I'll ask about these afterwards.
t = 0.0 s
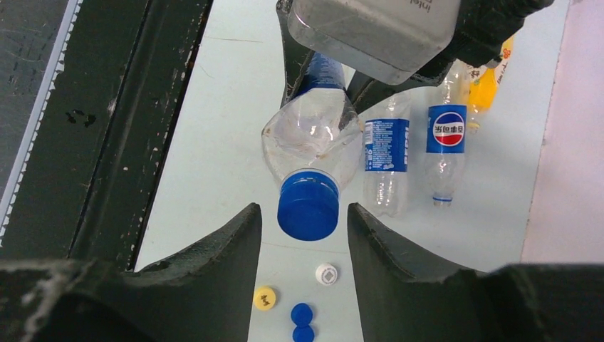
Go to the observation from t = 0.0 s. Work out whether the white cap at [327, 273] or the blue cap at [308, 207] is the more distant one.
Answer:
In terms of distance to the camera, between the white cap at [327, 273] and the blue cap at [308, 207] the larger belongs to the white cap.
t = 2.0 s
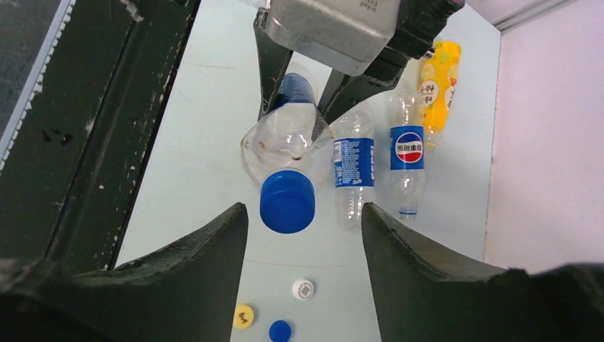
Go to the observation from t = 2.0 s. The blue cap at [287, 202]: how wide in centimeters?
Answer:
The width across the blue cap at [287, 202] works out to 2.9 centimeters.
